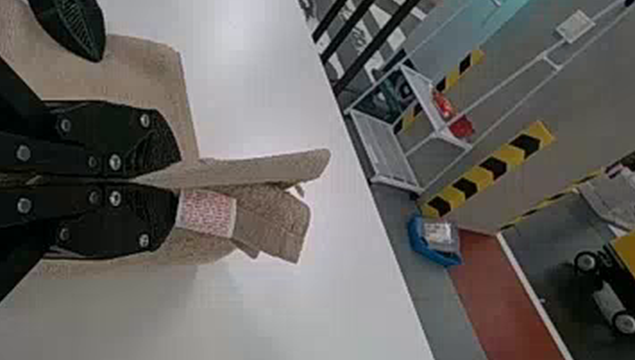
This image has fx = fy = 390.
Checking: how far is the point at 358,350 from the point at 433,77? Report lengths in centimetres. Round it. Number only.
234

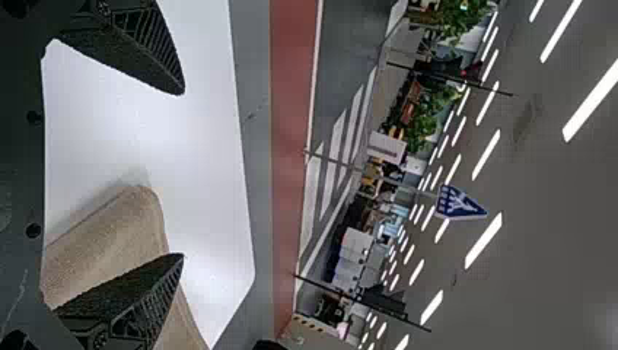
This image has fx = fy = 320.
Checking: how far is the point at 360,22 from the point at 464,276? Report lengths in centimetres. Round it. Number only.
442

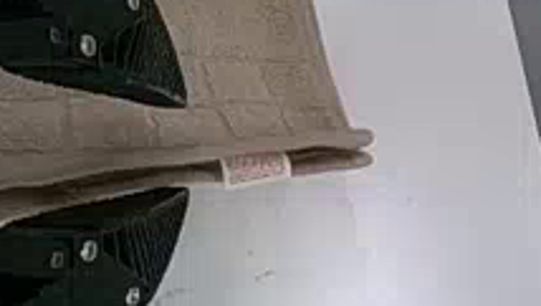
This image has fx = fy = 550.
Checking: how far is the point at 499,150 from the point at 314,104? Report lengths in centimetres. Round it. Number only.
18

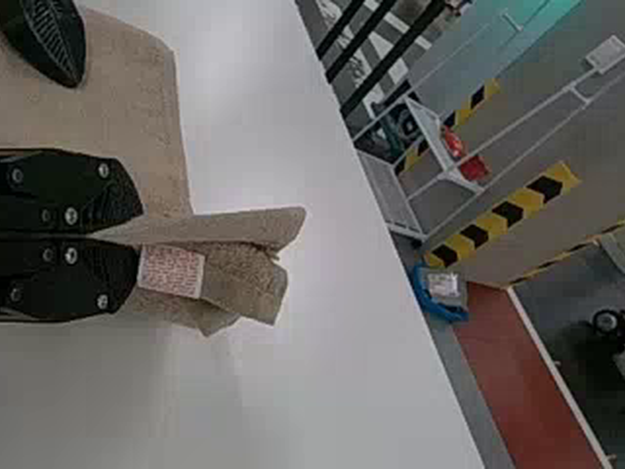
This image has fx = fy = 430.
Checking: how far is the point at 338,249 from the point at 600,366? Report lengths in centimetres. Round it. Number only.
349

